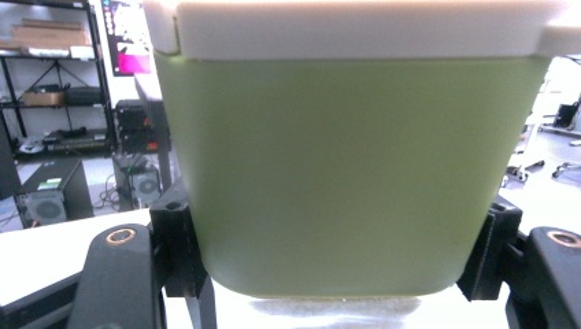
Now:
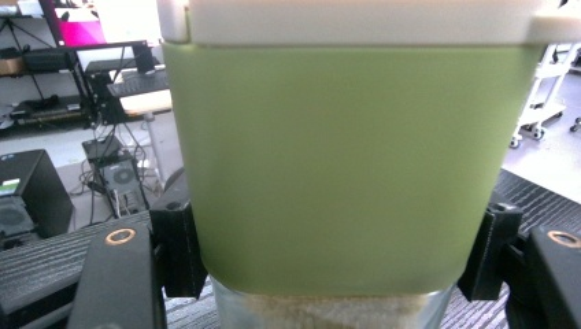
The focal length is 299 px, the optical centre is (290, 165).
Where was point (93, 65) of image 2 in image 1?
[123, 102]
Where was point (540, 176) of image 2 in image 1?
[526, 210]
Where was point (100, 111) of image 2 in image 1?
[122, 143]
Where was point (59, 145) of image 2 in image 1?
hidden
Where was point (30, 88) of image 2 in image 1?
[62, 120]
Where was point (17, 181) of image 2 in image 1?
[59, 180]
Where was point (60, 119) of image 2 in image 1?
[85, 148]
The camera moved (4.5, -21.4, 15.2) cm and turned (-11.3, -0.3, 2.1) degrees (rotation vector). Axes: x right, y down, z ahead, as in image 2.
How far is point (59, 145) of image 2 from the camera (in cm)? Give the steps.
In image 1: hidden, so can't triangulate
Estimated depth: about 207.6 cm
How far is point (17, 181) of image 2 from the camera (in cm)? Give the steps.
In image 1: (59, 180)
Lens distortion: small
Without the rotation = (59, 180) rotated by (11.3, 0.3, -2.1) degrees = (60, 129)
Shift in y = 129 - 181 = -52 px
Pixels from centre = 129 - 165 = -36 px
Depth = (focal length * move down - pixels from centre * move ahead) / shift = (299 * (-21.4) - (-36) * 15.2) / (-52) = (-6398.6 - (-547.2)) / (-52) = -5851.4 / (-52) = 112.5 cm
